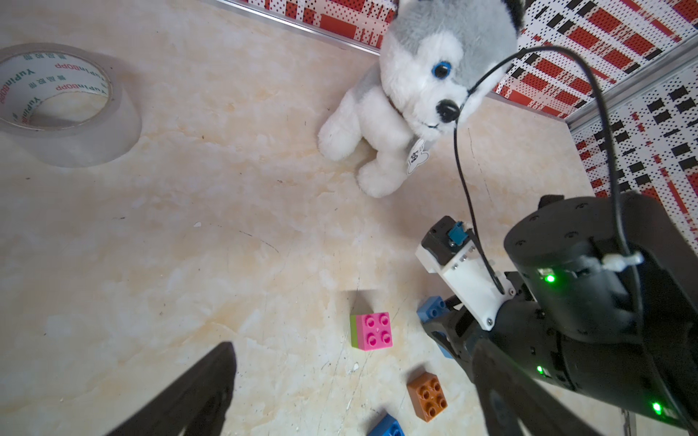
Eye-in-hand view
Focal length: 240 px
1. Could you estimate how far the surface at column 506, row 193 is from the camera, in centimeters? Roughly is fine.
~46 cm
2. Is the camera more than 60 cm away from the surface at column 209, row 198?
no
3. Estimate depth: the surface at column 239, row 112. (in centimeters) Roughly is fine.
~32 cm
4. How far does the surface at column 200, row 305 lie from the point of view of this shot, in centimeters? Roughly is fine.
~24 cm
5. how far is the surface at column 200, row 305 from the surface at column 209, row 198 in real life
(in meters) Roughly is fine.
~0.11 m
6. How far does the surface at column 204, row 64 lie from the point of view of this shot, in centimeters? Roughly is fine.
~32 cm
